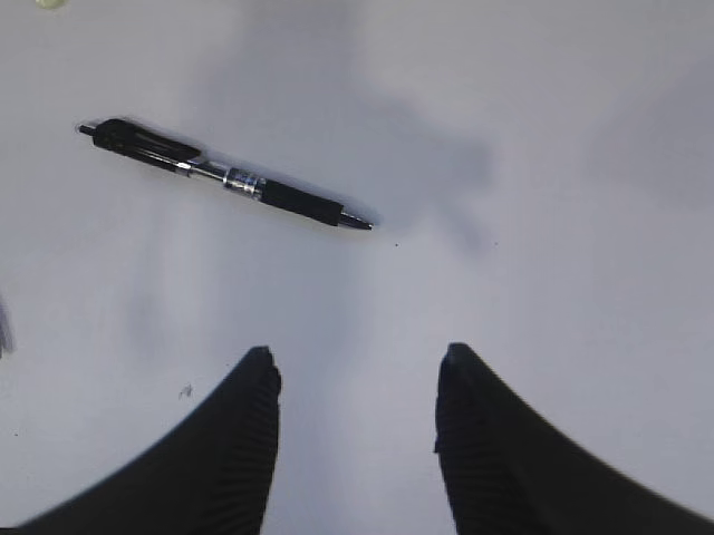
Q: How far must the fingertips go to be at the pen at (119, 136), in inches? Answer in JSON.
A: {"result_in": 7.7}
